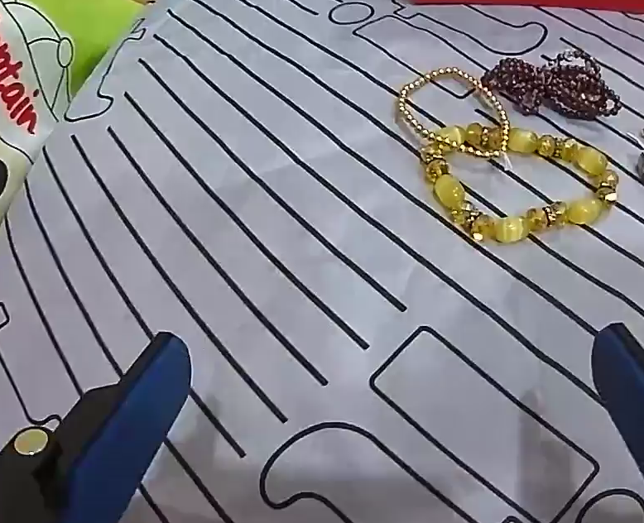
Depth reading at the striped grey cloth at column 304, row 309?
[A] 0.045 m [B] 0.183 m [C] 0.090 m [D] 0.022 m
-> [B]
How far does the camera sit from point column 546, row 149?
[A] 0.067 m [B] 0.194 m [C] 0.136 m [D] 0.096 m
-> [B]
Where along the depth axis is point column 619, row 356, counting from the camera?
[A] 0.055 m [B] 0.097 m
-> [B]
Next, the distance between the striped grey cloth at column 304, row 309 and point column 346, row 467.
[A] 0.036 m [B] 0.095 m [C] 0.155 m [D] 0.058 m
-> [D]
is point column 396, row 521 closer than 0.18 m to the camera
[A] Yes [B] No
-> [A]
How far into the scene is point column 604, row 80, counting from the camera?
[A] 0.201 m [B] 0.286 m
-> [A]
